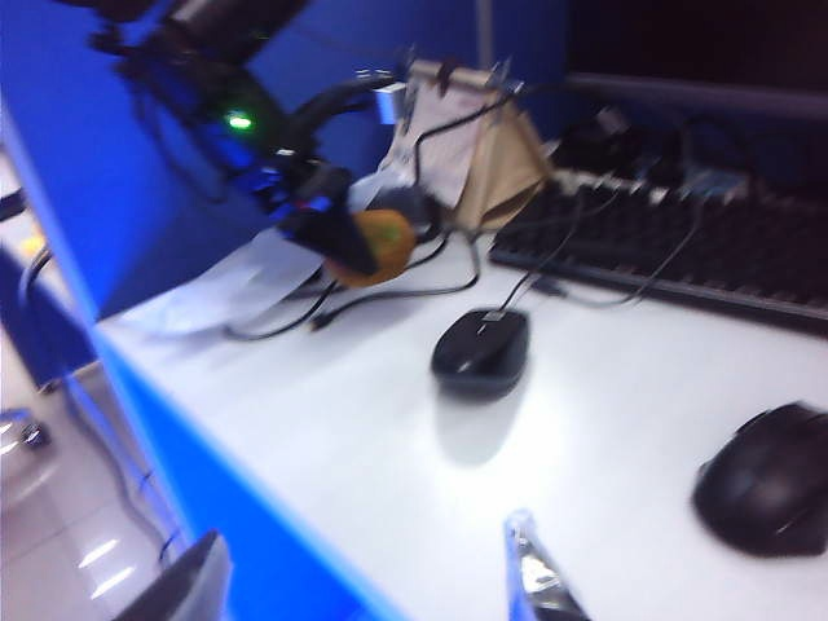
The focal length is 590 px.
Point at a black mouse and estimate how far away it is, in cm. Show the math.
Pixel: (760, 497)
Edges: (760, 415), (760, 554)
Apparent size = 554 - 415 = 139 px
Actual size ~ 7.6 cm
Depth = focal length * actual size / apparent size = 590 * 7.6 / 139 = 32.3 cm
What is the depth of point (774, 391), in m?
0.393
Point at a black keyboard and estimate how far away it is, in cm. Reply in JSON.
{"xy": [754, 261], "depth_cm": 45.6}
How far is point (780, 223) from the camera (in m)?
0.487
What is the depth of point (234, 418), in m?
0.429
